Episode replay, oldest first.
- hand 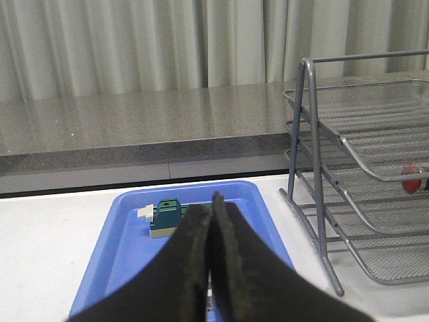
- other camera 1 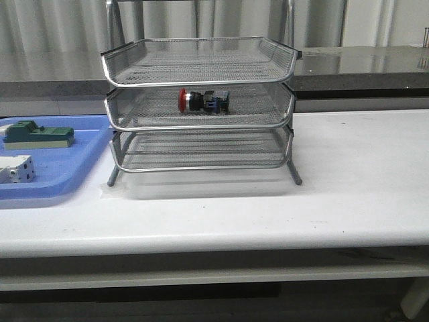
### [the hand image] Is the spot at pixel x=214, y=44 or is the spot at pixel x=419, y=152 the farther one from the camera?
spot at pixel x=214, y=44

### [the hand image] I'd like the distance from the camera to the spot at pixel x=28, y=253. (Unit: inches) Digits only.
22.2

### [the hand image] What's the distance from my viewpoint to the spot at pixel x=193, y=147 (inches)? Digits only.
29.2

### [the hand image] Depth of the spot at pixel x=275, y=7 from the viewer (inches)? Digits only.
44.3

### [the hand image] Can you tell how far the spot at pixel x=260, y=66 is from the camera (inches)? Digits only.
47.1

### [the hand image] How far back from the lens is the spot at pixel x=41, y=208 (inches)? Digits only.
27.3

